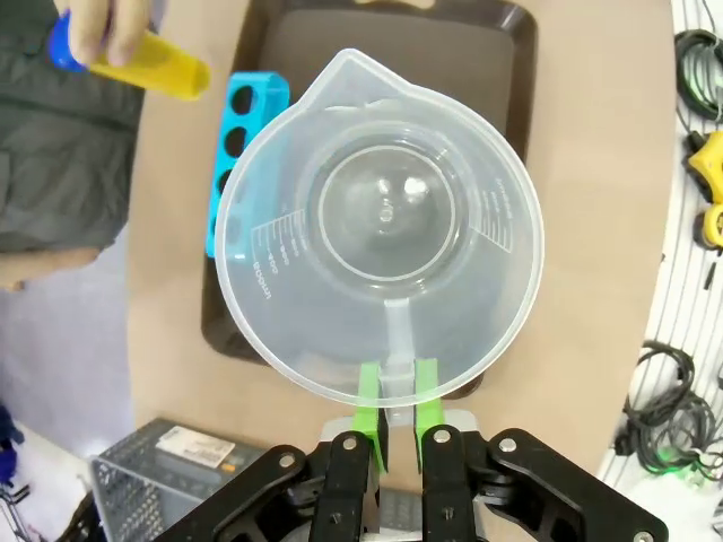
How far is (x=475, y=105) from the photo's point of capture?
0.356m

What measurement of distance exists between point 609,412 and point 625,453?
0.202 m

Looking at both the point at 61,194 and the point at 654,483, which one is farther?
the point at 654,483

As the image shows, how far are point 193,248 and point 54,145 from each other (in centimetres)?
22.6

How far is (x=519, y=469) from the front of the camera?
8.9 centimetres

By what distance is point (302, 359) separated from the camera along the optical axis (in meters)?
0.124

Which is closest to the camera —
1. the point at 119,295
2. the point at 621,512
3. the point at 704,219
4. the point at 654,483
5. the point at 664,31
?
the point at 621,512

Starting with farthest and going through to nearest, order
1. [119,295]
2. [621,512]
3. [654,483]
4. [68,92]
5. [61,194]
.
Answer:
1. [119,295]
2. [654,483]
3. [61,194]
4. [68,92]
5. [621,512]

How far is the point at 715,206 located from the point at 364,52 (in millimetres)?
513

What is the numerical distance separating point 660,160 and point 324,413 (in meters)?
0.456

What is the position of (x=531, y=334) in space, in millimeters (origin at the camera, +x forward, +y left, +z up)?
(389, -169, -58)

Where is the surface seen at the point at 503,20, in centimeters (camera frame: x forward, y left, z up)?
(33.1, -13.6, 25.1)

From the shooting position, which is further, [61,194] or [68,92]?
[61,194]

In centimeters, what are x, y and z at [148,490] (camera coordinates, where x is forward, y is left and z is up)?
(46.1, 29.9, -29.6)

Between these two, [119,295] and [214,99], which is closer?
[214,99]

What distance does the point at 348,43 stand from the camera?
0.360 metres

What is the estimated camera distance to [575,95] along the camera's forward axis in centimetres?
34.3

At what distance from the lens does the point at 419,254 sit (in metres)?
0.203

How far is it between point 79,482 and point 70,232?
2.162 m

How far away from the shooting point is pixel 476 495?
3.88 inches

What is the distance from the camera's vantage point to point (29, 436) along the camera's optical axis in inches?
69.02

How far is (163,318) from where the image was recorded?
0.441 meters

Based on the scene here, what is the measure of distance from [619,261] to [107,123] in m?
0.629
